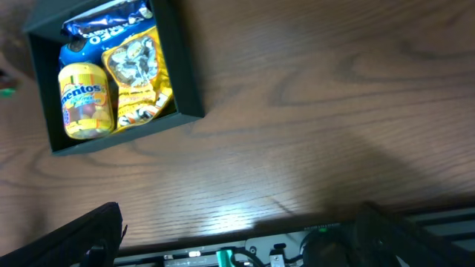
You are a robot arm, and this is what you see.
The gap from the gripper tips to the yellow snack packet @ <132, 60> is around 295 mm.
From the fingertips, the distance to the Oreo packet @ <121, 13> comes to 339 mm.
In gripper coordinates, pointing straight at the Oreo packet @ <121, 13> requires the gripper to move up.
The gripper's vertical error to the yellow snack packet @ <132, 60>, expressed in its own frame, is 26 mm up.
